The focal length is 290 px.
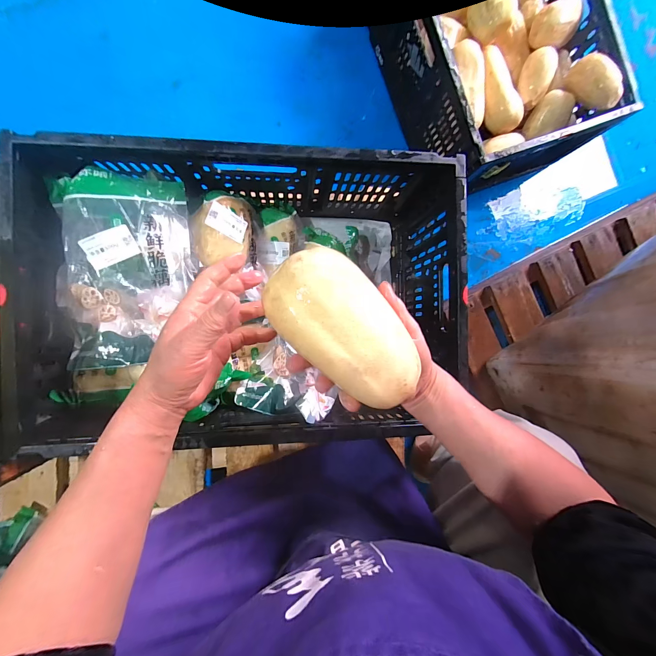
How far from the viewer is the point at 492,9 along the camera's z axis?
60.8 cm

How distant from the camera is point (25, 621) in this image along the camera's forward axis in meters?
0.198

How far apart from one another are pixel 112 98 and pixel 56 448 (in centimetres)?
81.6

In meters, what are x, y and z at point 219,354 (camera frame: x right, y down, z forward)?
(-0.114, 0.028, 0.309)

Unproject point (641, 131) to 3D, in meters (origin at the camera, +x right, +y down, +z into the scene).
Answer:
(1.030, -0.645, 0.963)

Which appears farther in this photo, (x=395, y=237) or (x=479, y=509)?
(x=395, y=237)

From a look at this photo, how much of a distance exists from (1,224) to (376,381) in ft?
1.569

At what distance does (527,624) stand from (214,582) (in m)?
0.313

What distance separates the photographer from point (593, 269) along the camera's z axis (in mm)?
748

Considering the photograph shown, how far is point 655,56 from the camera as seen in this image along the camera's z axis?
984mm

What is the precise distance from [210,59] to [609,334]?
1.043 metres

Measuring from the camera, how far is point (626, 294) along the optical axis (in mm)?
480

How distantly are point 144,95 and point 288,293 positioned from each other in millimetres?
851

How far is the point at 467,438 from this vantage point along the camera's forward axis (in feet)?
0.995

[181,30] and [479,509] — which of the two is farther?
[181,30]

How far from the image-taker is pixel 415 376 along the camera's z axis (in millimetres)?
260

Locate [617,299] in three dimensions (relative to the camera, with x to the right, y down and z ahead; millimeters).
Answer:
(484, -48, 491)

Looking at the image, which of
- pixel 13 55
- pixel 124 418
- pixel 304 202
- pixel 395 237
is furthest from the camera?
pixel 13 55

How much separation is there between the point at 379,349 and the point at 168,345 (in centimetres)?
17.6

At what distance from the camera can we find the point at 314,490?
1.585 feet

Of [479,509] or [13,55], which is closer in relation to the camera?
[479,509]

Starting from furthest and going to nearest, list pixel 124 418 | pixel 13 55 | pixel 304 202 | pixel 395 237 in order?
1. pixel 13 55
2. pixel 395 237
3. pixel 304 202
4. pixel 124 418

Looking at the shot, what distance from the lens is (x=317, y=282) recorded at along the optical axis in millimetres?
240
